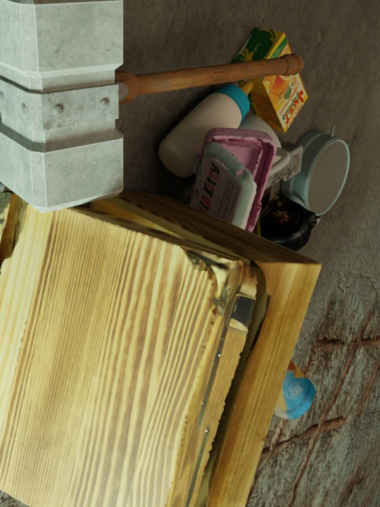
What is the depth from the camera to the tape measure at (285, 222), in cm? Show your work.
Opposite edges: (261, 212), (310, 236)
Real span parallel to the image plane ≈ 7.1 cm
Span in the image = √((310 - 261)² + (236 - 212)²) = 55 px
Focal length ≈ 650 px
Distance from the camera = focal length × real span / span in the image = 650 × 7.1 / 55 = 83.9 cm
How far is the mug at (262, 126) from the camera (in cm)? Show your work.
Opposite edges: (249, 114), (280, 170)
Real span parallel to the image plane ≈ 7.4 cm
Span in the image = √((280 - 249)² + (170 - 114)²) = 64 px
Distance from the camera = focal length × real span / span in the image = 650 × 7.4 / 64 = 75.2 cm
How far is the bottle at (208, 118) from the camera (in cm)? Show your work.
Opposite edges: (250, 81), (165, 168)
Real span parallel to the image plane ≈ 13.4 cm
Span in the image = √((250 - 165)² + (168 - 81)²) = 122 px
Distance from the camera = focal length × real span / span in the image = 650 × 13.4 / 122 = 71.4 cm
